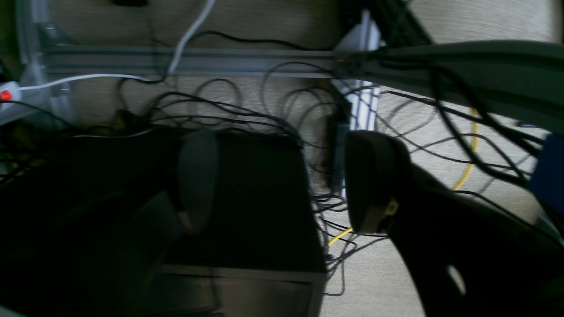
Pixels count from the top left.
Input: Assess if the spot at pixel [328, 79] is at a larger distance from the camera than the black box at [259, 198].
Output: yes
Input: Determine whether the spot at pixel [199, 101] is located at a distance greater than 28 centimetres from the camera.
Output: yes
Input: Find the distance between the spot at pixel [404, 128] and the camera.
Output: 68.6 centimetres
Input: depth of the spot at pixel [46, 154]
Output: 58.5 centimetres
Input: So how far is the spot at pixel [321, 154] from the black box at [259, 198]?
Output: 36.8 centimetres
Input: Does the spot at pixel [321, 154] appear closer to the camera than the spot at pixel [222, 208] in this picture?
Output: no
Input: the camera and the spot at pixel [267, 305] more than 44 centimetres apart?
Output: no
